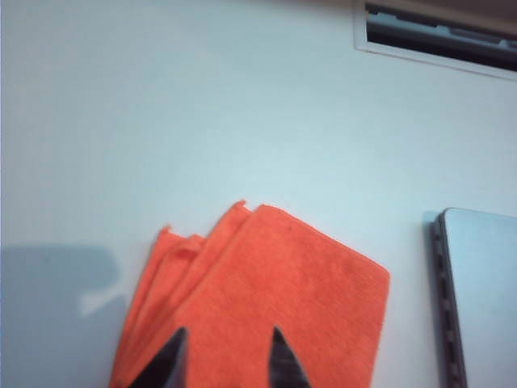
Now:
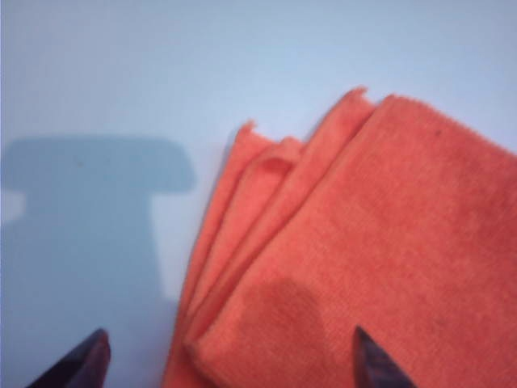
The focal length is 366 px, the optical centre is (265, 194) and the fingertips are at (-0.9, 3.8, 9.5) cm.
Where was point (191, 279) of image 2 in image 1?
[124, 338]
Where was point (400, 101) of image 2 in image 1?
[266, 209]
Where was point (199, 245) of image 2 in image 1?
[131, 313]
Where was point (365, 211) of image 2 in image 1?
[243, 282]
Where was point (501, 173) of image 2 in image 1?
[327, 252]
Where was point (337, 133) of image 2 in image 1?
[226, 231]
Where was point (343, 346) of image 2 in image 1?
[226, 377]
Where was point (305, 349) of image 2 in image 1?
[201, 380]
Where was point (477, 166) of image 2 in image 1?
[313, 248]
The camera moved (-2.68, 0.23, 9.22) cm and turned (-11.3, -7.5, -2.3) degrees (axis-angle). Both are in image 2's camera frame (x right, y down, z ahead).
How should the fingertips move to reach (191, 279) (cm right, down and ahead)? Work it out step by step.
In image 1: (124, 338)
Lens distortion: small
With the camera's turn undone = (124, 338) rotated by (11.3, 7.5, 2.3) degrees = (179, 251)
Parallax in y = 251 - 279 = -28 px
Pixels from centre = 251 - 194 = 57 px
Depth = (focal length * move down - pixels from centre * move ahead) / parallax = (366 * 0.23 - 57 * 9.22) / (-28) = (84.18 - 525.54) / (-28) = -441.36 / (-28) = 15.8 cm
Right of the camera = (x - centre x) * depth / focal length = (191 - 265) * 15.8 / 366 = -3.2 cm
Down from the camera = (y - centre y) * depth / focal length = (279 - 194) * 15.8 / 366 = 3.7 cm
From the fingertips = (right, down, depth) - fingertips = (-3.2, 3.7, 15.8) - (-0.9, 3.8, 9.5) = (-2.3, -0.1, 6.3) cm
Would closing now pinch that exact spot? no
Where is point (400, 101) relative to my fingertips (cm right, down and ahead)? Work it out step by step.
In image 1: (266, 209)
Lens distortion: small
With the camera's turn undone = (266, 209) rotated by (11.3, 7.5, 2.3) degrees = (315, 137)
Parallax in x = 315 - 400 = -85 px
Pixels from centre = 315 - 265 = 50 px
Depth = (focal length * move right - pixels from centre * move ahead) / parallax = (366 * (-2.68) - 50 * 9.22) / (-85) = (-980.88 - 461) / (-85) = -1441.88 / (-85) = 17.0 cm
Right of the camera = (x - centre x) * depth / focal length = (400 - 265) * 17.0 / 366 = 6.3 cm
Down from the camera = (y - centre y) * depth / focal length = (101 - 194) * 17.0 / 366 = -4.3 cm
From the fingertips = (right, down, depth) - fingertips = (6.3, -4.3, 17.0) - (-0.9, 3.8, 9.5) = (7.2, -8.1, 7.5) cm
Would closing now pinch that exact spot? no
